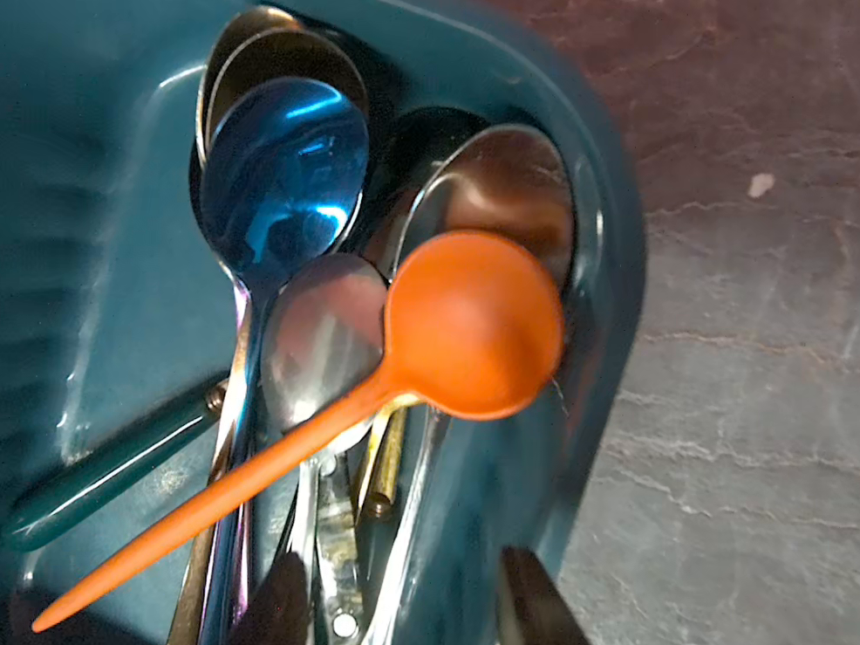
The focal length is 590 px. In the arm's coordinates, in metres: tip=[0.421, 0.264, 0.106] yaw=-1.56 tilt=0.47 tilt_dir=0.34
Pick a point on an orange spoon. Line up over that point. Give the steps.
Orange spoon: pixel (489, 380)
Spot straight below the gripper: (444, 442)
Error right in the picture ≈ 0.012 m
Error up in the picture ≈ 0.028 m
Picture right, in the arm's axes = (cos(yaw), sin(yaw)) = (cos(-1.56), sin(-1.56)) = (0.011, -1.000)
Picture up, in the arm's axes = (-sin(yaw), cos(yaw)) = (1.000, 0.011)
Move = error right × picture right + error up × picture up = 0.012 × (0.011, -1.000) + 0.028 × (1.000, 0.011) = (0.028, -0.012) m
Target = tip + move = (0.421, 0.264) + (0.028, -0.012) = (0.449, 0.252) m
Distance to move = √(0.028² + (-0.012)²) = 0.030 m
Lined up before moving (within 0.02 m)? 0.030 ≥ 0.02, so no
